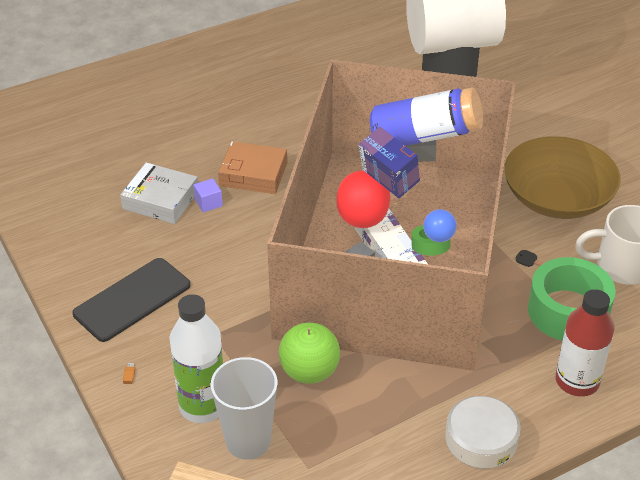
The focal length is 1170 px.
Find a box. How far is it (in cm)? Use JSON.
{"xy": [253, 167], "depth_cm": 169.8}
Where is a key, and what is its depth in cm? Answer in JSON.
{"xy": [527, 258], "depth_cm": 159.8}
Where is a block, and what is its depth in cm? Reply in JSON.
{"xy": [208, 195], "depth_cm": 165.2}
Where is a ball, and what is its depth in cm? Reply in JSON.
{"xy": [440, 225], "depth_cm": 149.8}
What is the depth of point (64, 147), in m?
1.775
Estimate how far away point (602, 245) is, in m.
1.565
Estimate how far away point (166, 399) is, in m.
1.428
